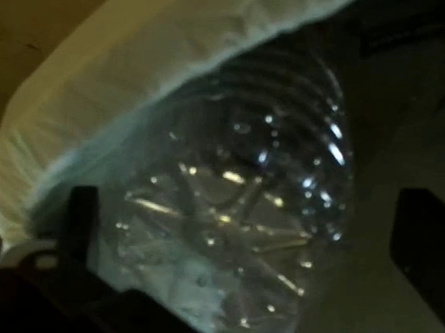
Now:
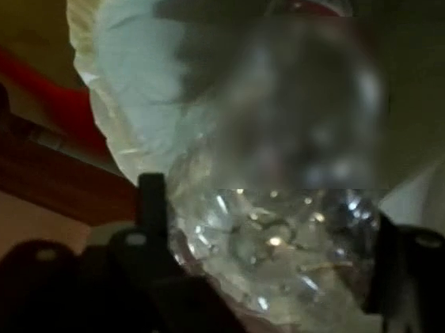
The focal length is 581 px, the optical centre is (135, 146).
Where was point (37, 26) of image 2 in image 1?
out of view
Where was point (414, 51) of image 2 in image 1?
[428, 185]
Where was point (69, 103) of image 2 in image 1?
hidden
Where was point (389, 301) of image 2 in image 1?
on the gripper
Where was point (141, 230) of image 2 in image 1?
on the gripper
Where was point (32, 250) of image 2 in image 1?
on the gripper
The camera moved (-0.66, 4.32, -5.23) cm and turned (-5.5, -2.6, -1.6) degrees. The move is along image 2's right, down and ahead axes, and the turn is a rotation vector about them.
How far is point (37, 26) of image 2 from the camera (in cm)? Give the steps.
Same point in image 1: out of view, so can't triangulate
Depth by eye ≈ 47.7 cm
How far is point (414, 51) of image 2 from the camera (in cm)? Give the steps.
Same point in image 1: (428, 185)
Lens distortion: small
With the camera's turn undone = (428, 185) rotated by (5.5, 2.6, 1.6) degrees = (461, 138)
Parallax in y = 138 - 51 = 87 px
Pixels from centre = 138 - 146 = -8 px
Depth = (focal length × move down - pixels from centre × move ahead) / parallax = (581 × 4.32 - (-8) × (-5.23)) / 87 = (2509.92 - 41.84) / 87 = 2468.08 / 87 = 28.4 cm
